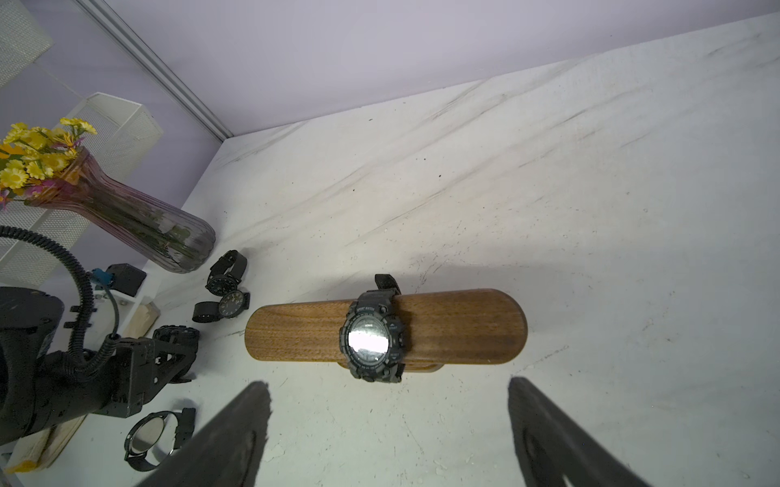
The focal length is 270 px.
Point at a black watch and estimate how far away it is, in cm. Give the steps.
Pixel: (209, 311)
Edges: (192, 317), (249, 298)
Apparent span = sqrt((249 - 192)**2 + (317 - 298)**2) = 60 px
Real span ~ 8.5 cm
Depth = focal length * real span / apparent span = 270 * 8.5 / 60 = 38.2 cm
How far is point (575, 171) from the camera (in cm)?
31.2
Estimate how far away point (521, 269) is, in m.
0.283
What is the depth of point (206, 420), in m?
0.344
